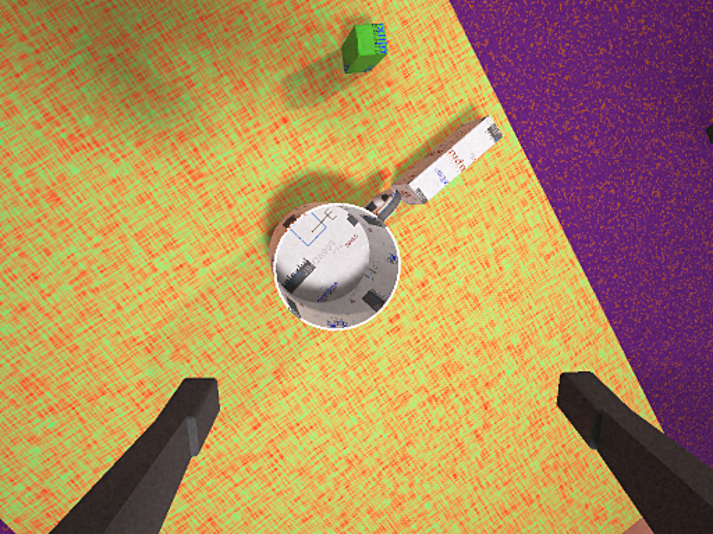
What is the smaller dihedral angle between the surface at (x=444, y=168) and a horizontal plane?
0 degrees

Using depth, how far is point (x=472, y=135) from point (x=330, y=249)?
15.5 cm

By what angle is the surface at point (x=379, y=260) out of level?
90 degrees

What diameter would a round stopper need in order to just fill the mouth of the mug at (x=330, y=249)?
9.0 cm

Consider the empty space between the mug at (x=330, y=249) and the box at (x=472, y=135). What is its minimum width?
1.1 cm

